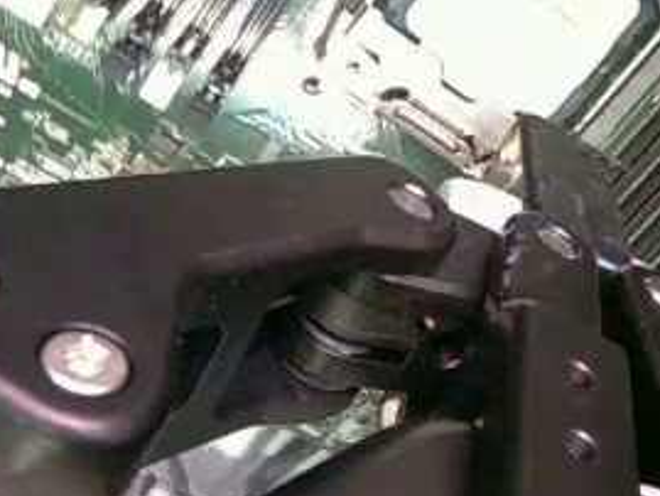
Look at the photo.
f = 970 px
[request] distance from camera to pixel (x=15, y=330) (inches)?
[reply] 2.9
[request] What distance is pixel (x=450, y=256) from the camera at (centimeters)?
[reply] 12.1
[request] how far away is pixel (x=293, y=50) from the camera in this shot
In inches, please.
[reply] 9.4
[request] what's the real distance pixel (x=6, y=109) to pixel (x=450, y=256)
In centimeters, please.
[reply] 17.0
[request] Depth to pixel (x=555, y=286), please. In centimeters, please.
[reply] 11.5
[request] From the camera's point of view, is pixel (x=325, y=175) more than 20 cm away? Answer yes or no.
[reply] No
